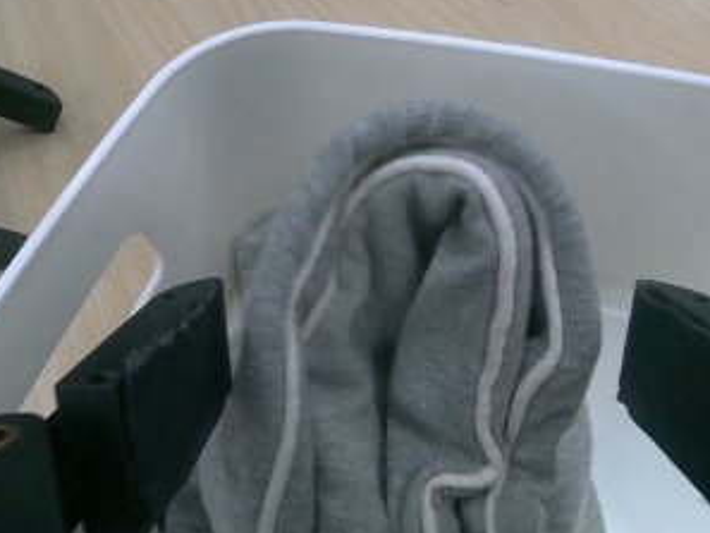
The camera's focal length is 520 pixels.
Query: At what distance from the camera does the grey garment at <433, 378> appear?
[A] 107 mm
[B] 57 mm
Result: A
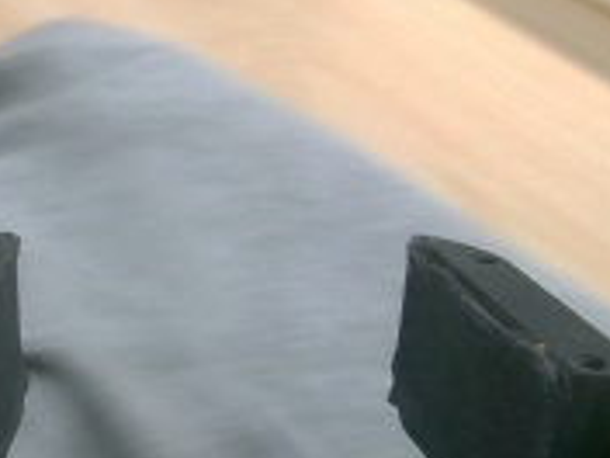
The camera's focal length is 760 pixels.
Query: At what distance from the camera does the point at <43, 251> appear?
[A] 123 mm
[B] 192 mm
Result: B
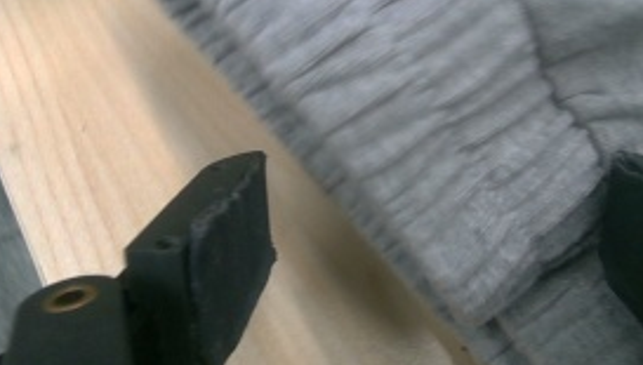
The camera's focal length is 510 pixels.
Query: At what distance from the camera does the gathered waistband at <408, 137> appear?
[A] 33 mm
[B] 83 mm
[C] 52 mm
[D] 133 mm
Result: B
